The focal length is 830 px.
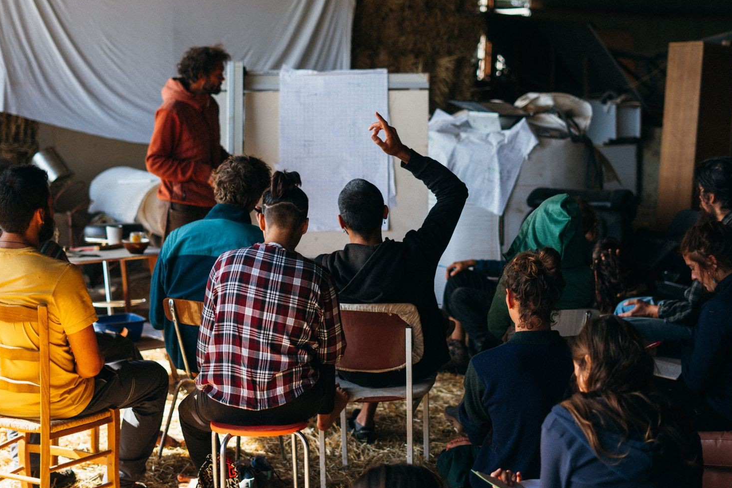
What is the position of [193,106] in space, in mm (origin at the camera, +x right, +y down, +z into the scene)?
(-942, -752, 4531)

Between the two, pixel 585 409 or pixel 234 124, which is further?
pixel 234 124

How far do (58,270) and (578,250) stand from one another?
2393mm

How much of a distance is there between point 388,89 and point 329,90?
32cm

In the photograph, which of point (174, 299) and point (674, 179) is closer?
point (174, 299)

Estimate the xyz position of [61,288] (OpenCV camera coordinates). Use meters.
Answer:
(-0.93, 0.14, 2.55)

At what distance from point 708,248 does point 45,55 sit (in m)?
5.58

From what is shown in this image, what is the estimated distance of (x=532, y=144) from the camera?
6091mm

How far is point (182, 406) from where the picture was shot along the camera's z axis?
2.84 m

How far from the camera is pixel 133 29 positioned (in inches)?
272

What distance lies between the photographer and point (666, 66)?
7.71 m

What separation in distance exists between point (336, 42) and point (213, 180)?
4.21 metres

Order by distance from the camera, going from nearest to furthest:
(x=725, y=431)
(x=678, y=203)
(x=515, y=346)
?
(x=515, y=346) → (x=725, y=431) → (x=678, y=203)

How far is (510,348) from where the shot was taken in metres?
2.28

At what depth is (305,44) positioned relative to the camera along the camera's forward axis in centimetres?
732

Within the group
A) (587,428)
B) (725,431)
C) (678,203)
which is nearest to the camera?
(587,428)

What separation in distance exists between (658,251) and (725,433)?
2.61 meters

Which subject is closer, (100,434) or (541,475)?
(541,475)

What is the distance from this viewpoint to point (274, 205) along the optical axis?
2567mm

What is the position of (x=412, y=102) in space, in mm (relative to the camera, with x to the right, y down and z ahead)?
(254, -767, 4507)

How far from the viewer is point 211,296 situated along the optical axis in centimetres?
256

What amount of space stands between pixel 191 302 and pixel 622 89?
19.7 feet

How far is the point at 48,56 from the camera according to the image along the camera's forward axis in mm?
6705
